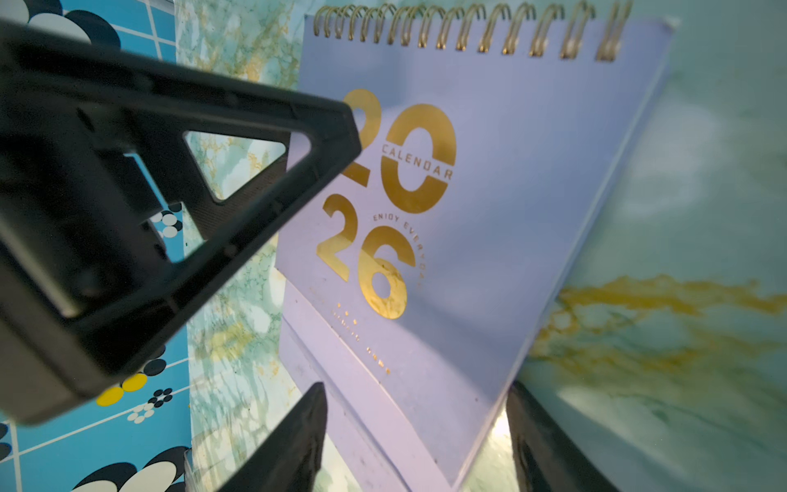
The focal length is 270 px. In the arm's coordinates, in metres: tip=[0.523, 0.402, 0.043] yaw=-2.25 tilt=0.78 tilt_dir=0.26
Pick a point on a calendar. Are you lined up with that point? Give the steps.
Calendar: at (415, 387)
Going straight down, the gripper lands at: (440, 375)
Offset right in the image ≈ -0.014 m
Offset up in the image ≈ -0.010 m
Image right, in the arm's axes = (cos(yaw), sin(yaw)) = (cos(-2.25), sin(-2.25)) = (-0.628, -0.778)
Image up, in the arm's axes = (-sin(yaw), cos(yaw)) = (0.778, -0.628)
Move = offset right × image right + offset up × image up = -0.014 × (-0.628, -0.778) + (-0.010) × (0.778, -0.628) = (0.001, 0.017) m
Target = tip + move = (0.523, 0.402) + (0.001, 0.017) = (0.524, 0.419) m
Length of the move = √(0.001² + 0.017²) = 0.017 m
Lined up (within 0.02 m)? 0.017 < 0.02, so yes
